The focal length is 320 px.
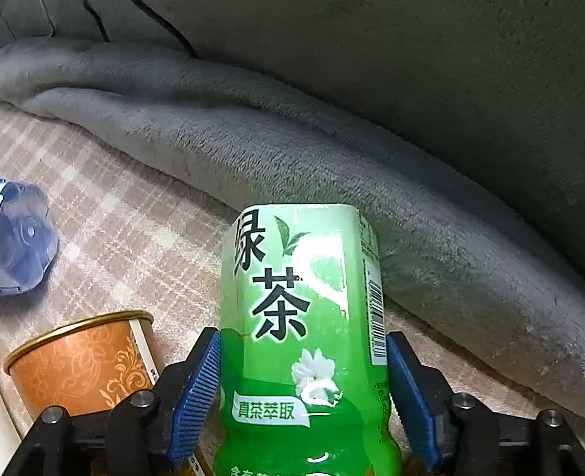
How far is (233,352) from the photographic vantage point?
9.7 centimetres

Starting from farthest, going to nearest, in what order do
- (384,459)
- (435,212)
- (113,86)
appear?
(113,86) > (435,212) > (384,459)

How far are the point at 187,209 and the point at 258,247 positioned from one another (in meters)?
0.073

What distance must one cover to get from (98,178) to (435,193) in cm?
17.8

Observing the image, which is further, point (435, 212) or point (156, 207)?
point (156, 207)

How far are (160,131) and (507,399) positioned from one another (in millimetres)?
220

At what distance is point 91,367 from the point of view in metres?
0.085

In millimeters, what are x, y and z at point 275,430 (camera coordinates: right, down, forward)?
(-5, 55, 80)

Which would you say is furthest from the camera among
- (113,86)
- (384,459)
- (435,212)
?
(113,86)

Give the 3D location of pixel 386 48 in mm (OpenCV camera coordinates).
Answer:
(34, -71, 101)

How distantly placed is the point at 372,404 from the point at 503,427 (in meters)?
0.041

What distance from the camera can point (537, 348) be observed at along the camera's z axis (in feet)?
0.353

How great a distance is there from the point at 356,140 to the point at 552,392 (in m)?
0.165

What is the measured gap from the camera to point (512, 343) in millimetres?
115

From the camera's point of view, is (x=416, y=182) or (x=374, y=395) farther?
(x=416, y=182)

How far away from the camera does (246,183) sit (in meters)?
0.126

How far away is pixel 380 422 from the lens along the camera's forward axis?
0.086m

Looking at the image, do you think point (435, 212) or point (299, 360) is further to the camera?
point (435, 212)

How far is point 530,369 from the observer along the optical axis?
11.5cm

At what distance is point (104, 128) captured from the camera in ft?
0.477

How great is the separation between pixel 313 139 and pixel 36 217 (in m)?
0.163

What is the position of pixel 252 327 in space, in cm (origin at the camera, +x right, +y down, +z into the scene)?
(-1.2, 2.7, 9.5)

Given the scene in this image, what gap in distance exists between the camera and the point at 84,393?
0.079m
